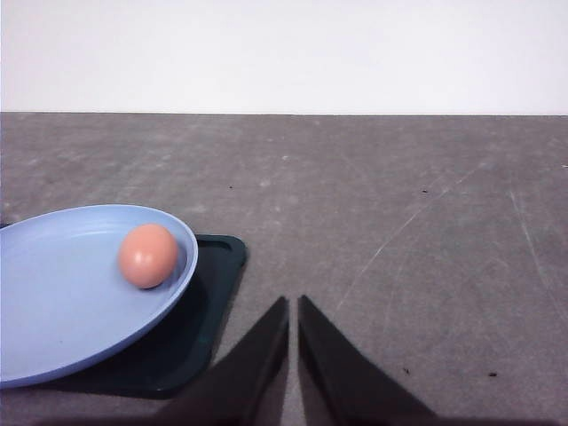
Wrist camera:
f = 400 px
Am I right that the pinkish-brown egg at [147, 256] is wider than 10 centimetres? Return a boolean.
False
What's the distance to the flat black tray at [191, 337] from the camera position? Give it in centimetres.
Approximately 27.6 centimetres
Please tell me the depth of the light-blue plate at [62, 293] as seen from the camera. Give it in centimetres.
Approximately 31.1 centimetres
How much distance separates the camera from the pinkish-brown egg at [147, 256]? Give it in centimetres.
Approximately 29.3 centimetres
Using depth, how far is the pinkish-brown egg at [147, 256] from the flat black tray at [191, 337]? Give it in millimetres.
Approximately 67 millimetres
